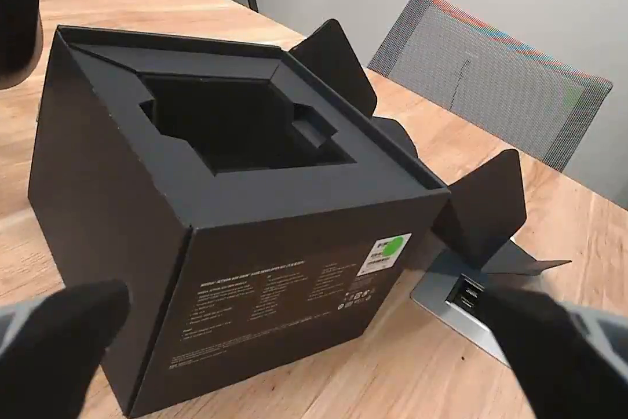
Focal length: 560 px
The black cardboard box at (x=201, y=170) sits 31.8 cm from the camera.
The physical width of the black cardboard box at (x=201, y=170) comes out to 26.4 cm.
